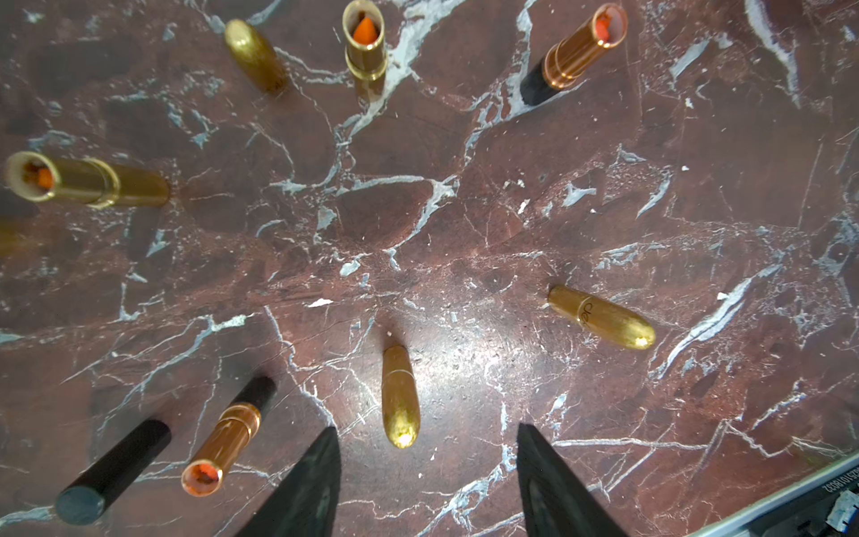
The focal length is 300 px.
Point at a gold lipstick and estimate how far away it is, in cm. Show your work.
Pixel: (400, 394)
Edge pixels: (381, 398), (416, 395)
Size in pixels = √((416 - 381)² + (398 - 395)²) = 35 px
Physical size ≈ 1.8 cm
Depth = focal length · physical size / size in pixels = 300 · 1.8 / 35 = 15.4 cm
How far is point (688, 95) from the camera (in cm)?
20.6
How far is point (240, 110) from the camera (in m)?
0.17
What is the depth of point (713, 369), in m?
0.24
